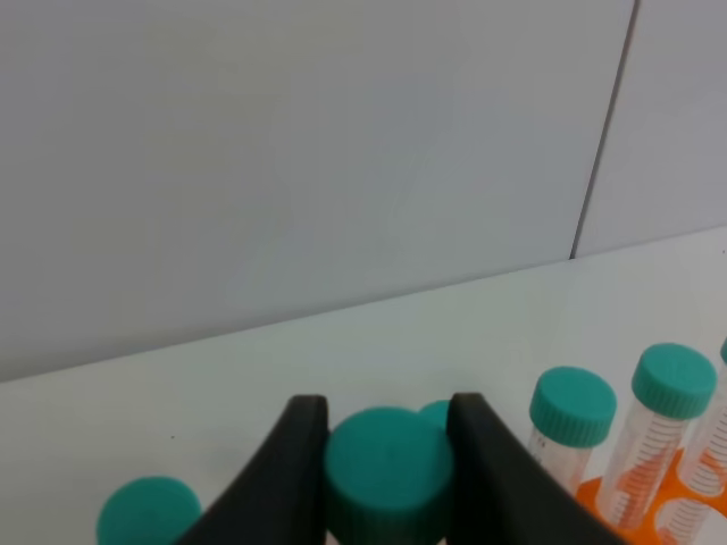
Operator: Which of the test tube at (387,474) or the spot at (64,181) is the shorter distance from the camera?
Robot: the test tube at (387,474)
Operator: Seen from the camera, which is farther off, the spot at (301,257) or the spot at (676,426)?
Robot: the spot at (301,257)
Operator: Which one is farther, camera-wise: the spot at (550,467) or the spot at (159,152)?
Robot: the spot at (159,152)
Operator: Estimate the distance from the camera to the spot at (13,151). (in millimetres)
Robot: roughly 290 mm
